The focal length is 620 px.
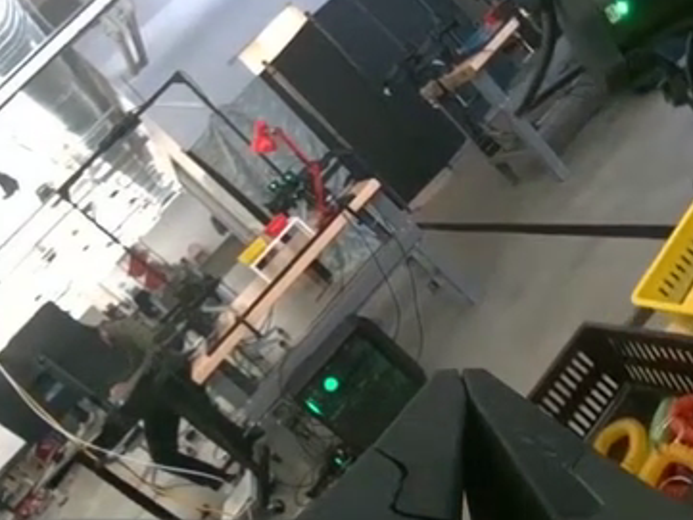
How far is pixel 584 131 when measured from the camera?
3420 mm

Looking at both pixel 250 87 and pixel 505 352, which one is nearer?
pixel 505 352

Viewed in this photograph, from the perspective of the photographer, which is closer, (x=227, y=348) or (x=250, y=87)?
(x=227, y=348)

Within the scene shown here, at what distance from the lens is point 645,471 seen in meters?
0.322

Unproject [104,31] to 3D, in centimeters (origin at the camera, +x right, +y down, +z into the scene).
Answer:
(-130.0, -123.5, 355.3)

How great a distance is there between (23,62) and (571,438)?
155.64 inches

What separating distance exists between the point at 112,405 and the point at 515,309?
188.8cm

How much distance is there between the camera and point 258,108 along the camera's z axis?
360.0 cm

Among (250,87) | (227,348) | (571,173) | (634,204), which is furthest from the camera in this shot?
(250,87)

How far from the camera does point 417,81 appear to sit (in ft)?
11.584

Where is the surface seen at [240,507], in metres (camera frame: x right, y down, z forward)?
(-0.562, 1.333, 3.343)

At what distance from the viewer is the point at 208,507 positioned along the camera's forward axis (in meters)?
3.423

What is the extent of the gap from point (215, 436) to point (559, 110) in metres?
2.539

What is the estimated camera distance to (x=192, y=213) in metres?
3.465

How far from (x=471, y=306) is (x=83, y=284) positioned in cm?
214.5

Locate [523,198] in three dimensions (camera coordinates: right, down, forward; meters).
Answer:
(1.002, -0.346, 3.458)

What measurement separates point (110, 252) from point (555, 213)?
2379mm

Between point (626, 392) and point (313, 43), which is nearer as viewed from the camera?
point (626, 392)

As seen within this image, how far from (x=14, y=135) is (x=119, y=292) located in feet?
3.298

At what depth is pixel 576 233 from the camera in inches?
106.49

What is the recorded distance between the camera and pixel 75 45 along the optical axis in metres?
3.515

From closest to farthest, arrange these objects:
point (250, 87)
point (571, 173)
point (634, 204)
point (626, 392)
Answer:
point (626, 392), point (634, 204), point (571, 173), point (250, 87)

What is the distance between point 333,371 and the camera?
2.842 meters
